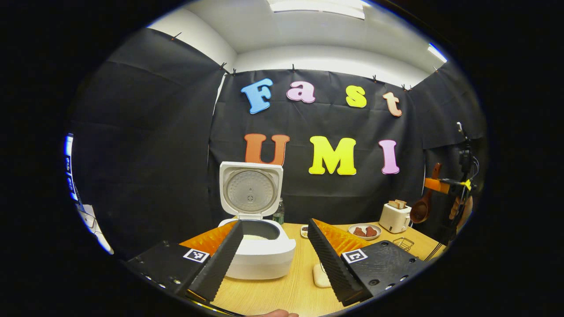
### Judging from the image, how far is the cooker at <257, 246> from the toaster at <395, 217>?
0.693 m

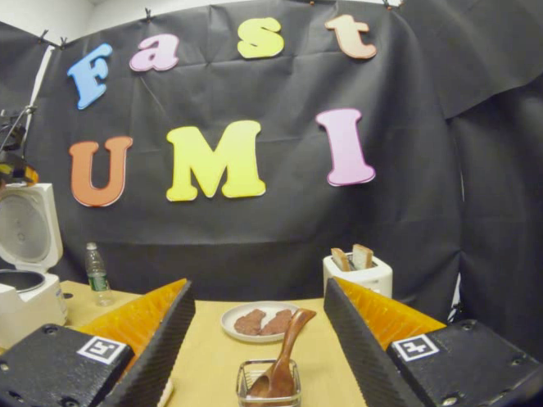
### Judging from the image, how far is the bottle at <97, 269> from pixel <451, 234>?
1.208 m

